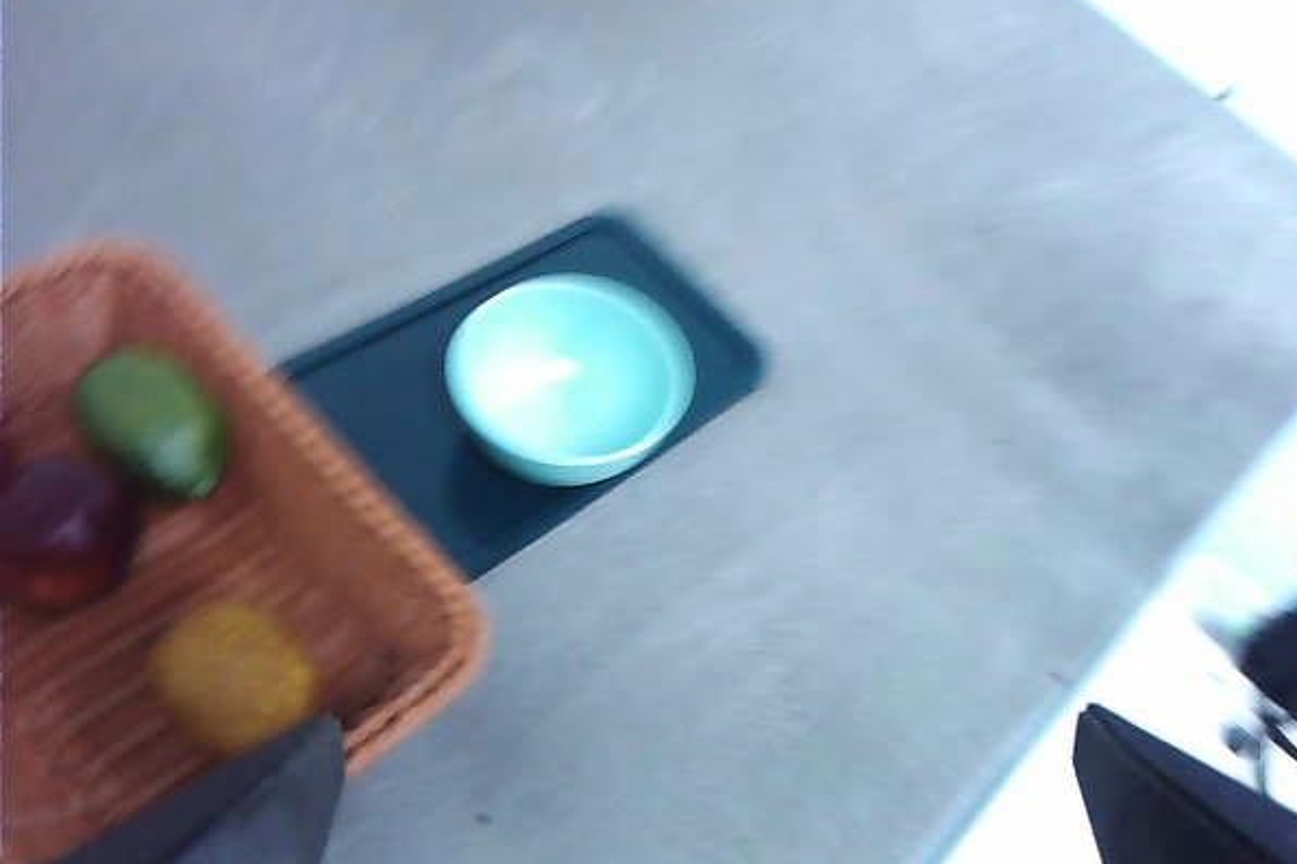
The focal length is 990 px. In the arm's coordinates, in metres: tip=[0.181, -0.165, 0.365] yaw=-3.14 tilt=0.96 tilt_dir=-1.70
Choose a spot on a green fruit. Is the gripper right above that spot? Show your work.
Green fruit: at (146, 412)
Spot straight below the gripper: below the image
Gap right in the image ≈ -0.207 m
Gap up in the image ≈ 0.236 m
Image right, in the arm's axes = (cos(yaw), sin(yaw)) = (cos(-3.14), sin(-3.14)) = (-1.000, -0.002)
Image up, in the arm's axes = (-sin(yaw), cos(yaw)) = (0.002, -1.000)
Move = gap right · image right + gap up · image up = -0.207 · (-1.000, -0.002) + 0.236 · (0.002, -1.000) = (0.207, -0.236) m
Target = tip + move = (0.181, -0.165) + (0.207, -0.236) = (0.388, -0.401) m
Distance to move = √(0.207² + (-0.236)²) = 0.314 m
Lined up (within 0.02 m)? 0.314 ≥ 0.02, so no
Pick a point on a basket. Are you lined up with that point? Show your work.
Basket: at (297, 536)
Spot straight below the gripper: below the image
Gap right in the image ≈ -0.143 m
Gap up in the image ≈ 0.207 m
Image right, in the arm's axes = (cos(yaw), sin(yaw)) = (cos(-3.14), sin(-3.14)) = (-1.000, -0.002)
Image up, in the arm's axes = (-sin(yaw), cos(yaw)) = (0.002, -1.000)
Move = gap right · image right + gap up · image up = -0.143 · (-1.000, -0.002) + 0.207 · (0.002, -1.000) = (0.143, -0.207) m
Target = tip + move = (0.181, -0.165) + (0.143, -0.207) = (0.324, -0.372) m
Distance to move = √(0.143² + (-0.207)²) = 0.252 m
Lined up (within 0.02 m)? 0.252 ≥ 0.02, so no
